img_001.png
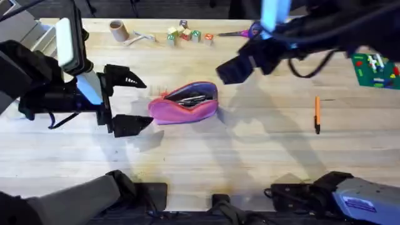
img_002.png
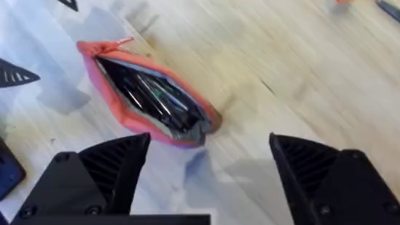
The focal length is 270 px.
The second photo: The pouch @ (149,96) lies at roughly 0.400 meters from the camera.
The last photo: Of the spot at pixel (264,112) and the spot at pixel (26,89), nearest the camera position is the spot at pixel (264,112).
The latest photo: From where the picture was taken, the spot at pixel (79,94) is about 0.452 meters away.
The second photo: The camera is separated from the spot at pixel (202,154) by 0.408 meters.
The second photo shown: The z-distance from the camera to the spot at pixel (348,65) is 0.397 meters.
